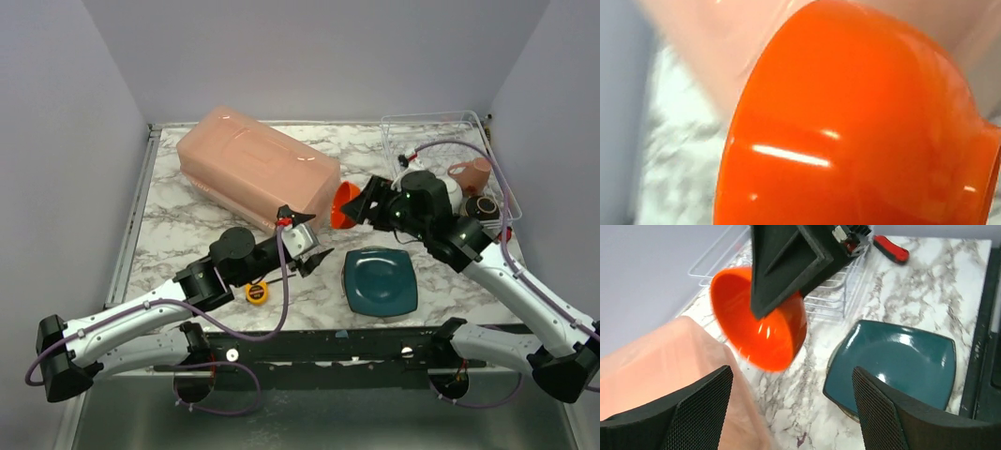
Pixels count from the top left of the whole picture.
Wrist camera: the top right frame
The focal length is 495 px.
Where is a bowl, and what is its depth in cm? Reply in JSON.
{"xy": [843, 164], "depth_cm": 11.2}
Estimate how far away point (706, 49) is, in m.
0.271
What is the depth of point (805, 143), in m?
0.111
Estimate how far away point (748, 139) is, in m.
0.111
